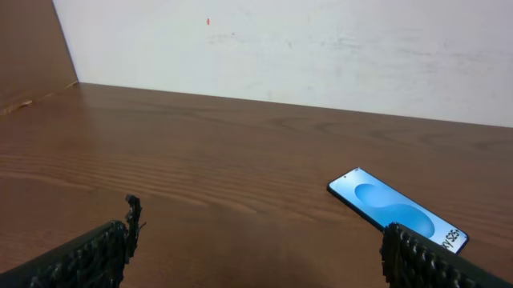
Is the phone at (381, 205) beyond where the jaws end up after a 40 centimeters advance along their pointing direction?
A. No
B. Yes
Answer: A. No
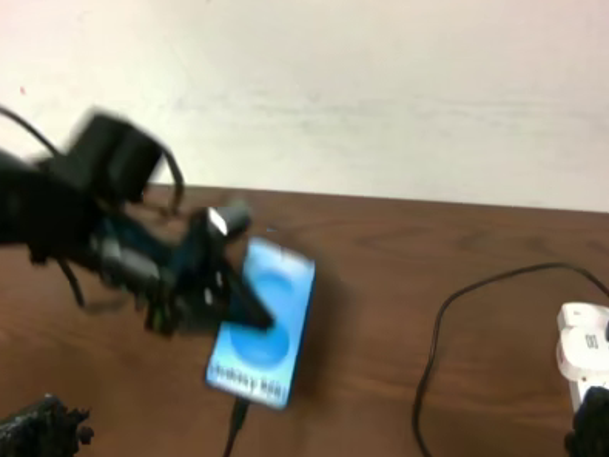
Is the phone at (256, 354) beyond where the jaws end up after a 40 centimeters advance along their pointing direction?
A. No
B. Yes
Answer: A. No
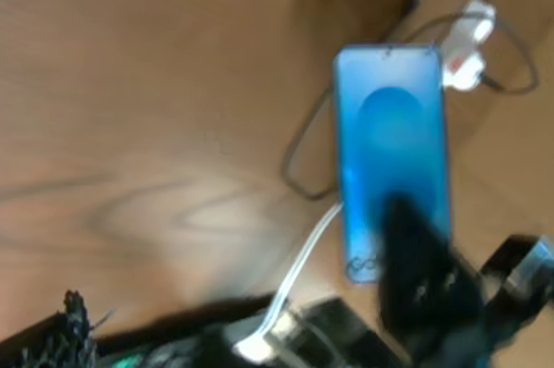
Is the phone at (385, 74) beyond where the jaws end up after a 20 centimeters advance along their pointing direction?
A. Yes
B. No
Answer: A. Yes
